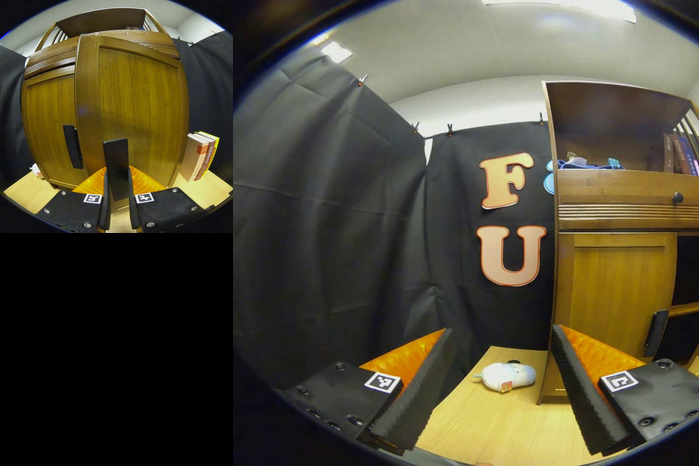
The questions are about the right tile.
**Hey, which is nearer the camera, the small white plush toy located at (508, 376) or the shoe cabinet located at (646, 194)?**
The shoe cabinet

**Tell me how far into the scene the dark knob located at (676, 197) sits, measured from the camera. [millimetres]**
268 millimetres

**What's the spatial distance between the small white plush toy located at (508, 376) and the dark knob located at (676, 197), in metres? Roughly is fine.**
0.76 metres

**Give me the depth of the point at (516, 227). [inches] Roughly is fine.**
37 inches

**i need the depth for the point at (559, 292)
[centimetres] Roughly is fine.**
39 centimetres

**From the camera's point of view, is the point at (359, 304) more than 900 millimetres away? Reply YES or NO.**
NO

